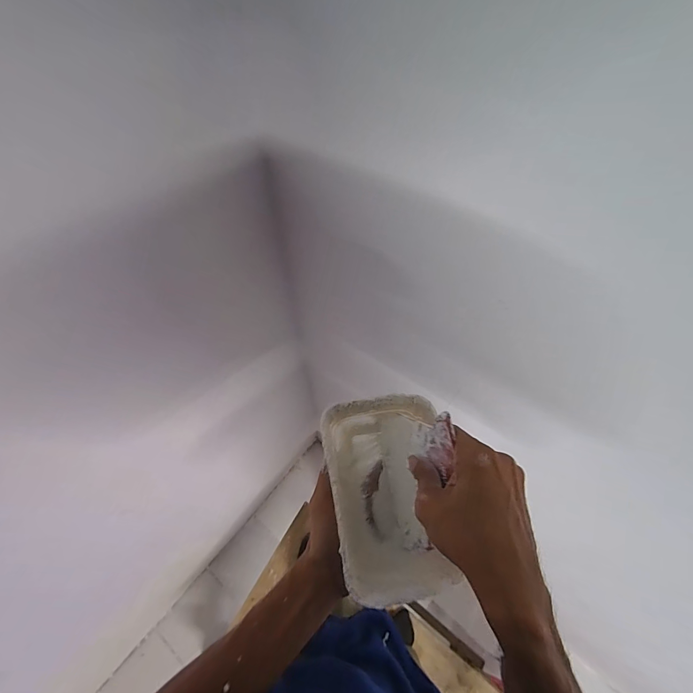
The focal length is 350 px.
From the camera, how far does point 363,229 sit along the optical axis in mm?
648

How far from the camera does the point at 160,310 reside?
45.0 centimetres

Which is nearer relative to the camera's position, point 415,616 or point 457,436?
point 457,436

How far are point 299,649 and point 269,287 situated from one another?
501 millimetres

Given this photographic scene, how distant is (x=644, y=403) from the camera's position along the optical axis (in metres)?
1.536

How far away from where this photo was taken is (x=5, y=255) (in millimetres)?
242

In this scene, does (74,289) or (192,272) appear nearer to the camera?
(74,289)

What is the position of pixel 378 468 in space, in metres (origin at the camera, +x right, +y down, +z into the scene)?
(0.033, 0.127, 0.365)

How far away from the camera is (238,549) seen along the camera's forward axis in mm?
1659

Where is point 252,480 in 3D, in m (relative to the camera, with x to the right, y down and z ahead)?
(-0.333, 0.477, 1.245)

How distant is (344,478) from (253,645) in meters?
0.161

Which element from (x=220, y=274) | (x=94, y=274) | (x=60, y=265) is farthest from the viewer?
(x=220, y=274)

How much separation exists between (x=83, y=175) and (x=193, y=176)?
13.8cm

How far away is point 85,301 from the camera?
0.342 metres

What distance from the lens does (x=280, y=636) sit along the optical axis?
317mm

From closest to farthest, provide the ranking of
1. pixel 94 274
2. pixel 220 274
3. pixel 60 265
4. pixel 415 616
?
pixel 60 265, pixel 94 274, pixel 220 274, pixel 415 616

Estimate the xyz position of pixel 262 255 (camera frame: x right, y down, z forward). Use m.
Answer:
(-0.136, -0.147, 0.570)

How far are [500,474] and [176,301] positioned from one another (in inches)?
16.84

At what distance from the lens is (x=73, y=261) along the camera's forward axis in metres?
0.307

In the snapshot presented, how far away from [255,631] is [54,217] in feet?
1.280

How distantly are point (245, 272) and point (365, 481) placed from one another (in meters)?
0.374

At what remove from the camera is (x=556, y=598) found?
188.8 cm

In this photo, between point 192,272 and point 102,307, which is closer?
point 102,307
